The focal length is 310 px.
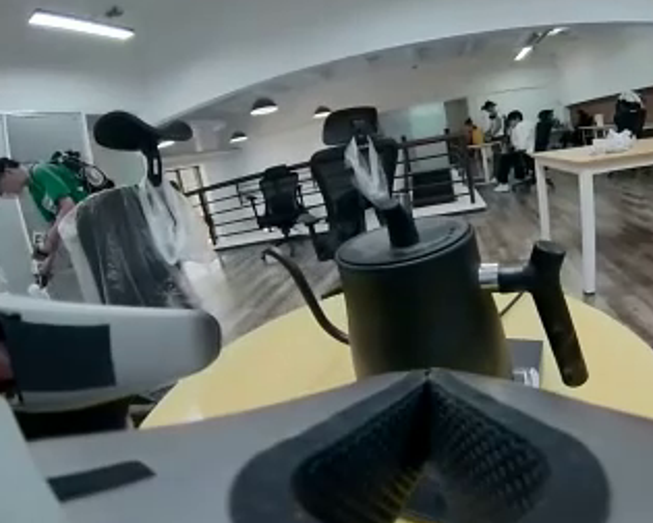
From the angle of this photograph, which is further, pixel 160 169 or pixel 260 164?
pixel 260 164

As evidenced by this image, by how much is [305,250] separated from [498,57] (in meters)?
4.730

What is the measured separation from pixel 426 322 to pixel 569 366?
117 mm

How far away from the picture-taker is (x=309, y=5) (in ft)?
11.077

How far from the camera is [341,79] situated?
5504 millimetres

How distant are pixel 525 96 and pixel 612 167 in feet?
15.338

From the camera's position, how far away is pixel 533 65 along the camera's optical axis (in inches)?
161.89

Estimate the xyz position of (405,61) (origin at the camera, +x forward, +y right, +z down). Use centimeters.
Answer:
(495.9, 126.8, -369.6)

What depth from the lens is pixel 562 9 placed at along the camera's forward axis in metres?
2.287

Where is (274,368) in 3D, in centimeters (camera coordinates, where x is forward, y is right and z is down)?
(47.2, -7.9, 15.5)

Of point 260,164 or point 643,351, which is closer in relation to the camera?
point 643,351

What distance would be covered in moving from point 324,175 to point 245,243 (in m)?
3.672

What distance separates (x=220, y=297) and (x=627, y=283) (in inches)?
132.84

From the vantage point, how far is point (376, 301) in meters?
0.220

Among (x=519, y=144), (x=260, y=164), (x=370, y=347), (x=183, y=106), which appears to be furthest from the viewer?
(x=260, y=164)

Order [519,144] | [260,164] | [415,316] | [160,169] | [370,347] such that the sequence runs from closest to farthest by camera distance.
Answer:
[415,316]
[370,347]
[160,169]
[519,144]
[260,164]

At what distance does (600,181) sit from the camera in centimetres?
332.1

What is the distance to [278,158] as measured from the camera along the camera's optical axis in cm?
655.2

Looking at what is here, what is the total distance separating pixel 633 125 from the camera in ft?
8.909

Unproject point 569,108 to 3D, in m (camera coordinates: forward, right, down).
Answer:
(4.153, 4.336, -2.817)

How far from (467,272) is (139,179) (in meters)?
1.110

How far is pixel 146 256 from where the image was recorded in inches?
39.52

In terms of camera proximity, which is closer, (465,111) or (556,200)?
(556,200)
